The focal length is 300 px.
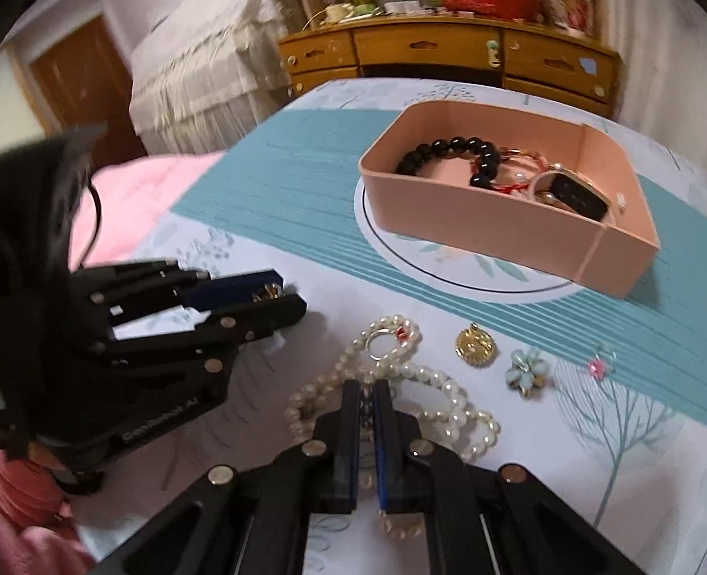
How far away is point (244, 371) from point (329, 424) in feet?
0.298

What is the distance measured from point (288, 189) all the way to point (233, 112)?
4.166 ft

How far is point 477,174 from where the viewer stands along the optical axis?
179mm

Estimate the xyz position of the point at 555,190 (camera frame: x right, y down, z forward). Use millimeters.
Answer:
(132, -67, 160)

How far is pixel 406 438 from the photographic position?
7.9cm

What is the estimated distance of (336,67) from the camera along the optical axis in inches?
35.37

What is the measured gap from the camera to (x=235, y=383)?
6.15 inches

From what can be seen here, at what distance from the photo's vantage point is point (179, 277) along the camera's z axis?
0.145 metres

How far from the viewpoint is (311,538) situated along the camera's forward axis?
101 mm

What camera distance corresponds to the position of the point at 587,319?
0.128 metres

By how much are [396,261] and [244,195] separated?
0.574ft

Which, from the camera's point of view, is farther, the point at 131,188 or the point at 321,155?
the point at 131,188

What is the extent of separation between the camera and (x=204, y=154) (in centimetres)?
149.0

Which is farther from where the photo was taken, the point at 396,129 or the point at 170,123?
the point at 170,123

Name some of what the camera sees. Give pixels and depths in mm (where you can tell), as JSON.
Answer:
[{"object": "pearl necklace", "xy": [403, 404]}, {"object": "pale blue flower brooch", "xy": [526, 376], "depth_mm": 118}, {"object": "small pink stone", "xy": [598, 367], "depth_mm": 112}, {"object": "gold pendant", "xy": [475, 347], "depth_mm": 133}]

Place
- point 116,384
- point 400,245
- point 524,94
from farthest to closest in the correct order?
point 524,94 > point 400,245 > point 116,384

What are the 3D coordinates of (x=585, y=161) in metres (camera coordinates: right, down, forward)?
(0.188, -0.109, 0.178)

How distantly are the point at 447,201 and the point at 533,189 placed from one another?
6.3cm
